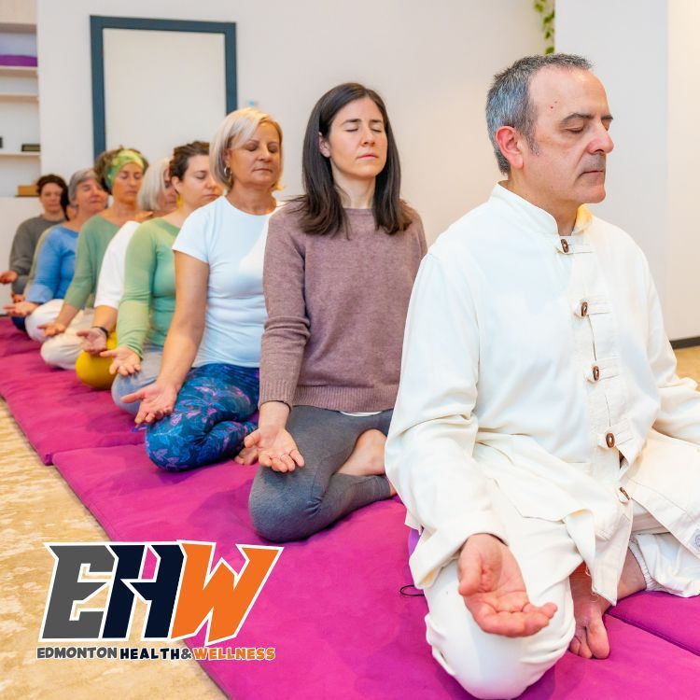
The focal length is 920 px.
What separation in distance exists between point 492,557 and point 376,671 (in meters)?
0.27

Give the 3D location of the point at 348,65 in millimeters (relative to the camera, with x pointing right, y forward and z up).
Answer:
(-10, 6508, 2020)

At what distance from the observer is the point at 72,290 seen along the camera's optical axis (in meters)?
3.93

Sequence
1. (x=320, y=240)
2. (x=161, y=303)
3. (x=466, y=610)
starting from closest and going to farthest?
1. (x=466, y=610)
2. (x=320, y=240)
3. (x=161, y=303)

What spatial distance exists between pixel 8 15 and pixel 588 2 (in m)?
4.00

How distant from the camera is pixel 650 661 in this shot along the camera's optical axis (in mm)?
1289

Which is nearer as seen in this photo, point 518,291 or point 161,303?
point 518,291

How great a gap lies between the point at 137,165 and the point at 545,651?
10.9 ft

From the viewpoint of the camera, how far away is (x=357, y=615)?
4.84ft

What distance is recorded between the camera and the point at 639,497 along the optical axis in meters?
1.46

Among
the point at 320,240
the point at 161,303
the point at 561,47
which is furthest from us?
the point at 561,47

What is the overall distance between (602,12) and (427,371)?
351cm

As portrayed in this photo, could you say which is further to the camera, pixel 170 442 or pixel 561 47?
pixel 561 47

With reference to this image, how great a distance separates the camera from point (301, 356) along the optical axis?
1.99 meters

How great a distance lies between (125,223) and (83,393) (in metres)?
0.83

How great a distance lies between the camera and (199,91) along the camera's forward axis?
20.4 ft

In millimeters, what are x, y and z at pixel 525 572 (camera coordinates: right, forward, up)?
(241, 1261, -306)

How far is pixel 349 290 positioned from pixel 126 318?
1073 millimetres

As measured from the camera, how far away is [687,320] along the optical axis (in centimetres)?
461

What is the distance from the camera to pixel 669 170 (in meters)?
4.23

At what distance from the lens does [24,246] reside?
5.73 meters

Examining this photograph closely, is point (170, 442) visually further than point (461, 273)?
Yes

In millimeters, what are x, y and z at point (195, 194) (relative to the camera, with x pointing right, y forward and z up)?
(-509, 3016, 512)
